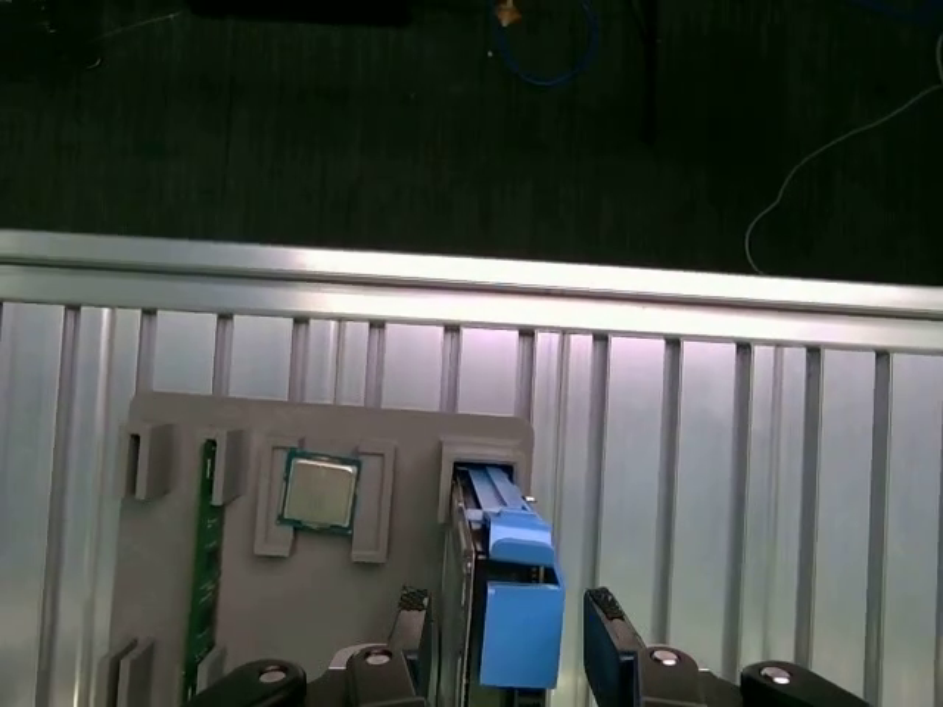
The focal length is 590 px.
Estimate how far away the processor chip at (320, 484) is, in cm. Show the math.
Real span ~ 3.7 cm
Edge pixels: (314, 529), (324, 455)
Apparent span = sqrt((324 - 314)**2 + (529 - 455)**2) = 75 px
Distance = focal length * real span / apparent span = 590 * 3.7 / 75 = 29.1 cm
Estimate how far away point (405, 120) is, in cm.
113.7
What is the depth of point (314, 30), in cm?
113.0
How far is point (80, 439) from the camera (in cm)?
29.9
